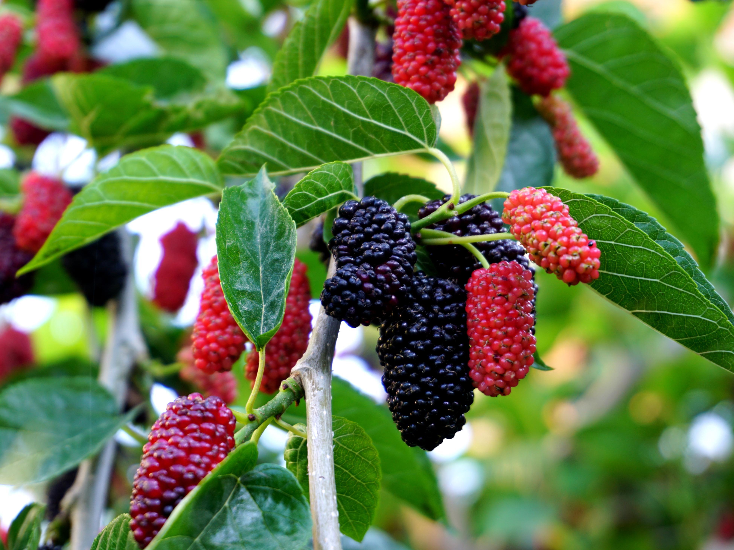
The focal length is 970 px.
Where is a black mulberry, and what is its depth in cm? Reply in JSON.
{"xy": [427, 361], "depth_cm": 16.4}
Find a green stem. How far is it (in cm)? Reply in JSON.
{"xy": [271, 408], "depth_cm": 15.9}
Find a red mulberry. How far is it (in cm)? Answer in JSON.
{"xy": [500, 326], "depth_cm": 16.0}
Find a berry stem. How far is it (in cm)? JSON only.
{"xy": [455, 240], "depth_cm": 16.9}
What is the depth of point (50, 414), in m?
0.24
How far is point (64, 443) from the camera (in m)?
0.23
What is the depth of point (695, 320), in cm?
16.2
